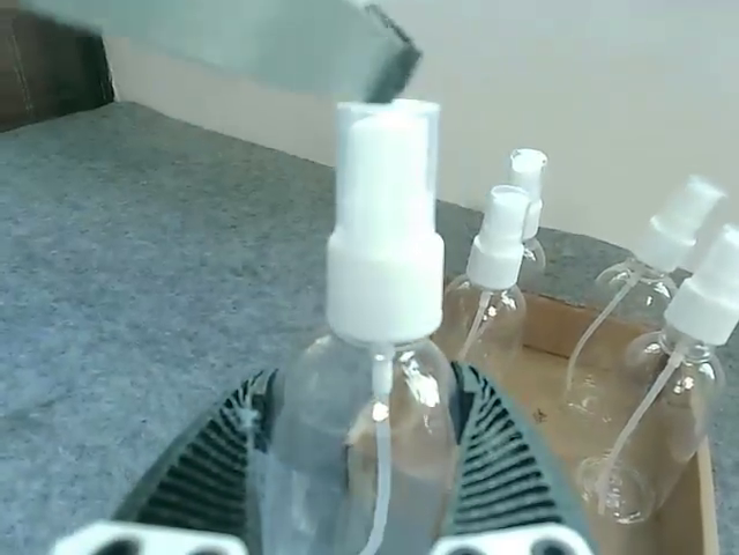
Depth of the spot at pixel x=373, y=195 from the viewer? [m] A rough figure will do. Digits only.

0.09

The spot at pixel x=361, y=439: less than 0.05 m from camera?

No.

